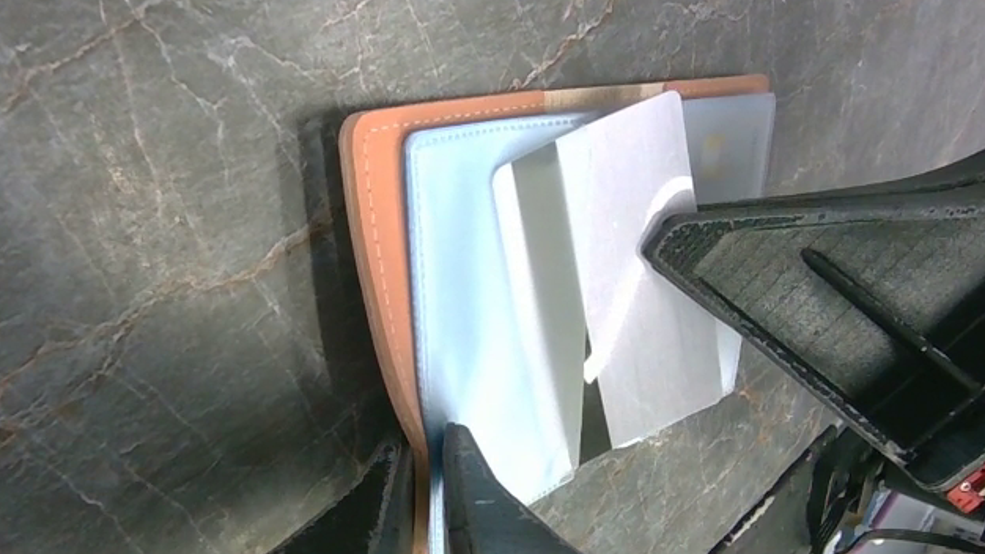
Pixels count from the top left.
Question: With a tolerance of 1.1 inches, is the gripper pointed at the card at column 638, row 260? Reply YES or NO.
Answer: NO

Question: How far does the card at column 638, row 260 lie from the point of view of this shot?
Answer: 6.8 inches

